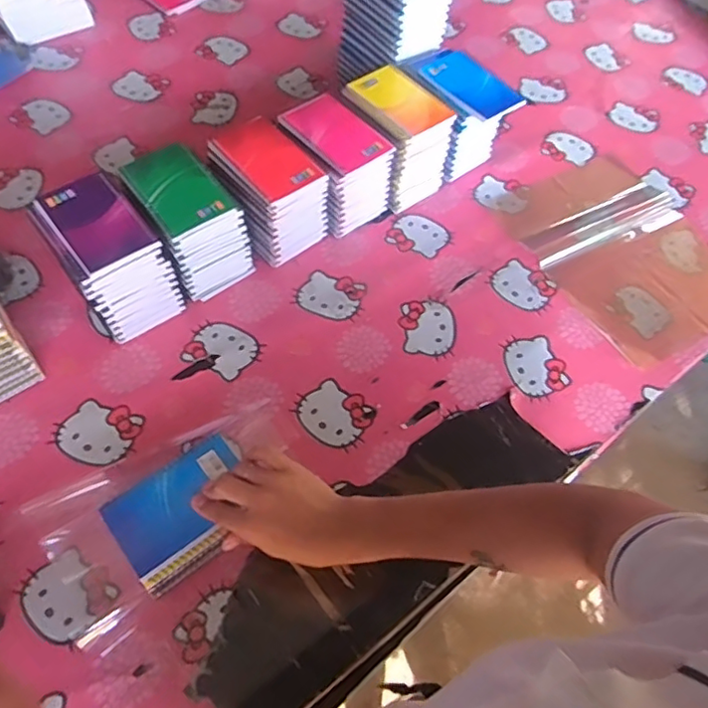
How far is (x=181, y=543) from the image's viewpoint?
55.4 cm

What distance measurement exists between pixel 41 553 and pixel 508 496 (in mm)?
454

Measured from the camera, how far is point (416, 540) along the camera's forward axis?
505mm

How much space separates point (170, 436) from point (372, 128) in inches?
18.58

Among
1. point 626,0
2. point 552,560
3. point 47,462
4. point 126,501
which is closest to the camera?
point 552,560

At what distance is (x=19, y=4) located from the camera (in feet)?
3.139

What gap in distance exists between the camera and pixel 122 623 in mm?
564

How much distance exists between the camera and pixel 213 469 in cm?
58.8

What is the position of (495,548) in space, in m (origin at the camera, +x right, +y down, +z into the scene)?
(0.117, 0.160, 0.493)

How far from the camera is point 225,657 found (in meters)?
0.557

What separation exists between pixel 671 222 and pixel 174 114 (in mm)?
785

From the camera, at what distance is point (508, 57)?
113.3 cm

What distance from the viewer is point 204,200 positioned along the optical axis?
679 mm

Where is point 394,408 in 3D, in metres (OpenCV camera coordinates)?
(0.047, 0.064, 0.705)

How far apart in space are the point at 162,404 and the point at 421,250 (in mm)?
402

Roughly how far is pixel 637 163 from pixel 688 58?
1.165 feet

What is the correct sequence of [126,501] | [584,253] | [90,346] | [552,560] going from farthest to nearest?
1. [584,253]
2. [90,346]
3. [126,501]
4. [552,560]

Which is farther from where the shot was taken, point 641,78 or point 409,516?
point 641,78

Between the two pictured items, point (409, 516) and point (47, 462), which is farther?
point (47, 462)

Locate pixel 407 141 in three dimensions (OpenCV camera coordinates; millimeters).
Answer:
(69, -276, 778)

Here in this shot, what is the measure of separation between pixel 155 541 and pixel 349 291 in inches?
15.24

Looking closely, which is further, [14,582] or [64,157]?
[64,157]

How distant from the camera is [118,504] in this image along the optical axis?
56.4 centimetres
